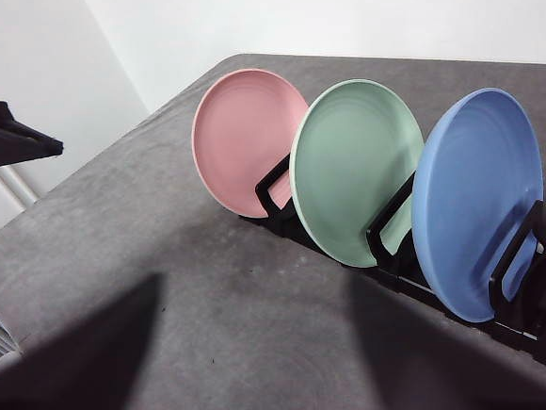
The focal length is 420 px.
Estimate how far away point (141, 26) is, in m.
1.384
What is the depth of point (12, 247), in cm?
78.0
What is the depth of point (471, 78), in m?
0.691
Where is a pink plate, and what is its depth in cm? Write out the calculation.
Position in the image: (245, 138)
Edges: (217, 201), (266, 71)
Apparent size = √((266 - 217)² + (201 - 71)²) = 139 px
Physical size ≈ 19.2 cm
Depth = focal length × physical size / apparent size = 420 × 19.2 / 139 = 58.0 cm
